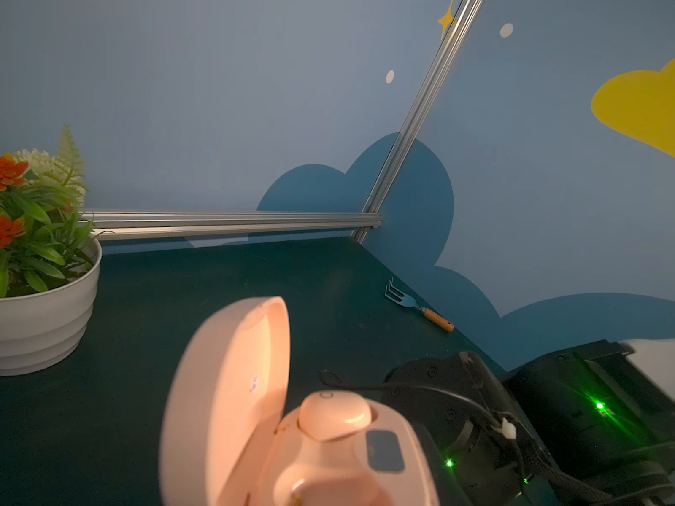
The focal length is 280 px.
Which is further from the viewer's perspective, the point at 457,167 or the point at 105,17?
the point at 457,167

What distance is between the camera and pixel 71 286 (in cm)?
25.1

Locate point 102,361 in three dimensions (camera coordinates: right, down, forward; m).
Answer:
(-0.271, 0.116, 0.317)

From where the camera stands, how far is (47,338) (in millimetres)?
258

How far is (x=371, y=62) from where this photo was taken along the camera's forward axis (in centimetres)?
61.5

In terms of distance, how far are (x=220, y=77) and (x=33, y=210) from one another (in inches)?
12.41

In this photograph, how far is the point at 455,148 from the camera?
29.78 inches

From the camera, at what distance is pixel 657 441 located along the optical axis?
142 millimetres

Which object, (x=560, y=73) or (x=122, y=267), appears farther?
(x=560, y=73)

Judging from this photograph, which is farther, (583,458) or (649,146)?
(649,146)

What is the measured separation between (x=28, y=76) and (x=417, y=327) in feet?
2.320

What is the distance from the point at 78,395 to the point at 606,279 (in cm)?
89.9

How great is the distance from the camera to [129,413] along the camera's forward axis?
0.286 metres

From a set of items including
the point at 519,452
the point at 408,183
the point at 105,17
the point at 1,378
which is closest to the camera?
the point at 519,452

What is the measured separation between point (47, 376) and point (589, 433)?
465mm

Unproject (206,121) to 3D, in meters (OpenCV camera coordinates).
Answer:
(-0.202, -0.186, 0.456)

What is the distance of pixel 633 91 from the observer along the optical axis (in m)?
0.561

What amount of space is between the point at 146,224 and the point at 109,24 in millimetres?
215

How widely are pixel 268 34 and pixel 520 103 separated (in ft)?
1.812

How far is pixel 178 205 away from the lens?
0.492 meters

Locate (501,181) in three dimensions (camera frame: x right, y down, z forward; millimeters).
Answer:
(394, -156, 701)

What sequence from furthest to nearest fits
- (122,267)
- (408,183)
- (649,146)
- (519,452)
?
1. (408,183)
2. (649,146)
3. (122,267)
4. (519,452)

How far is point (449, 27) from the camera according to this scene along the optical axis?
71.8 centimetres
